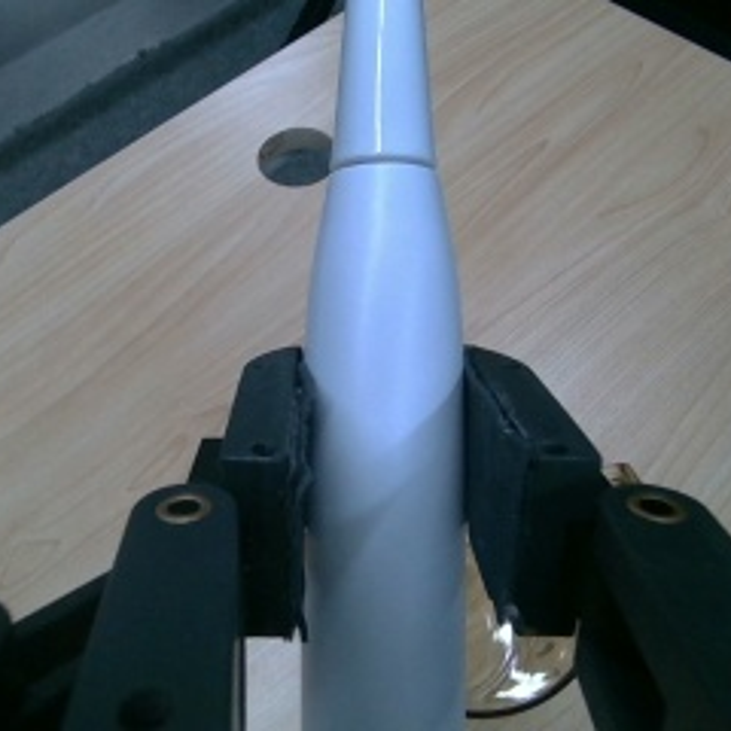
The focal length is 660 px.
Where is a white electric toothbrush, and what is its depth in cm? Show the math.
Pixel: (382, 342)
Endpoints: (309, 365), (461, 365)
Apparent span = 461 − 309 = 152 px
Real span ≈ 2.2 cm
Depth = focal length × real span / apparent span = 660 × 2.2 / 152 = 9.6 cm
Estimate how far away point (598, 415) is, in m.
0.31
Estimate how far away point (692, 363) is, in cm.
31.9
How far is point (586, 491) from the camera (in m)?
0.07
